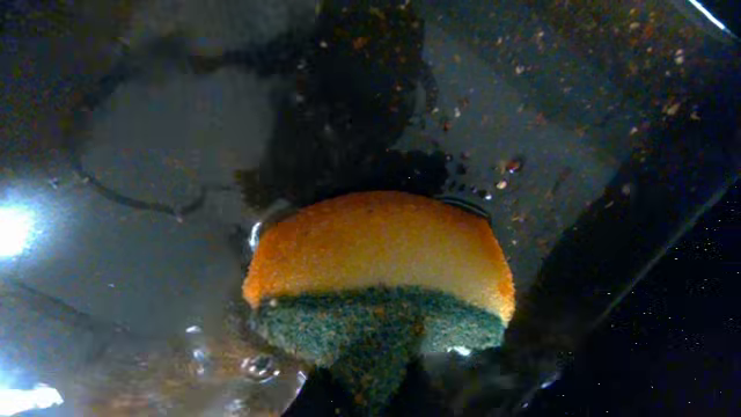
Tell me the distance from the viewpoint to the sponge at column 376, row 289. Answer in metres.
Around 0.075 m.
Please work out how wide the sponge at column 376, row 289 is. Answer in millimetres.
Probably around 39 mm.
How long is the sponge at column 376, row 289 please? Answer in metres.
close to 0.056 m
